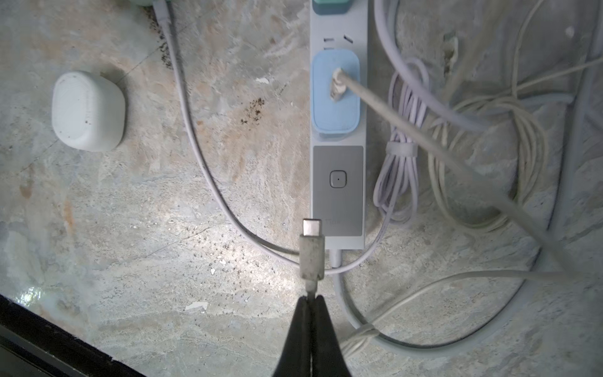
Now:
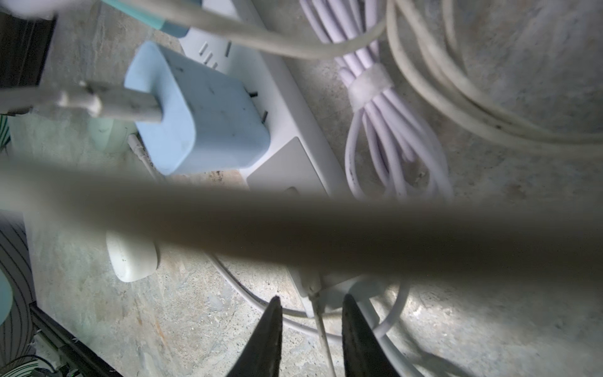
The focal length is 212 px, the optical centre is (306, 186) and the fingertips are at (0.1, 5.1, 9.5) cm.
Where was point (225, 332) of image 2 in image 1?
[185, 242]
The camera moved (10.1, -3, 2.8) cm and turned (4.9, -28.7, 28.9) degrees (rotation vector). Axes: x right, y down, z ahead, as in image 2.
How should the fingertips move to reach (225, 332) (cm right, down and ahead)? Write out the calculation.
Match in image 1: (185, 242)
Lens distortion: small
Without the rotation = (185, 242) rotated by (-4.9, 28.7, -28.9) degrees = (338, 278)
Shift in x = 338 - 225 = 113 px
Pixels from centre = 338 - 306 = 32 px
Depth = (focal length * move right - pixels from centre * move ahead) / shift = (212 * 10.1 - 32 * 2.8) / 113 = (2141.2 - 89.6) / 113 = 2051.6 / 113 = 18.2 cm
Right of the camera: about -6.9 cm
Down from the camera: about 11.8 cm
From the fingertips = (right, down, depth) - fingertips = (-6.9, 11.8, 18.2) - (0.1, 5.1, 9.5) = (-7.0, 6.7, 8.7) cm
Between the fingers? no
